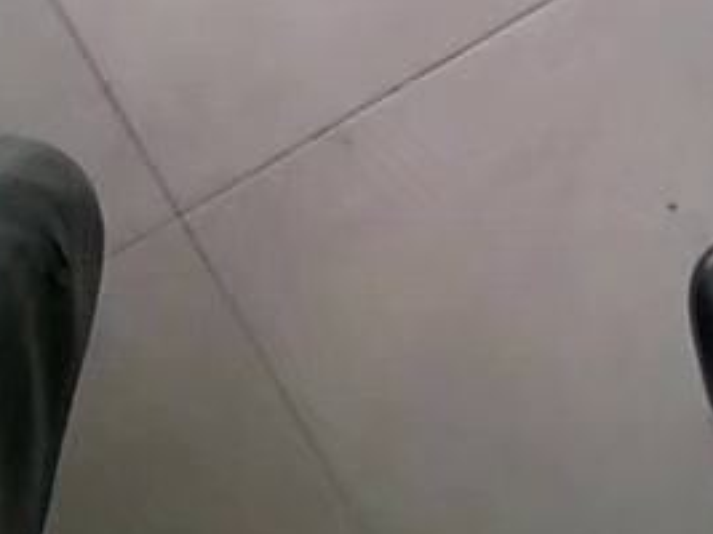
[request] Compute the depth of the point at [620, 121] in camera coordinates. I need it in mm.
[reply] 631 millimetres.
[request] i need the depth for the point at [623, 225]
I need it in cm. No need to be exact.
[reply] 65 centimetres.
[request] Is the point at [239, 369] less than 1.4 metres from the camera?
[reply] Yep.
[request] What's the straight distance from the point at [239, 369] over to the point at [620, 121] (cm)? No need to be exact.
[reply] 29 centimetres.
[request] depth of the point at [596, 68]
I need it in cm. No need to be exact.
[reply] 63 centimetres.
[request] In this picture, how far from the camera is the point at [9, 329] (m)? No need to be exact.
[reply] 0.08 metres.
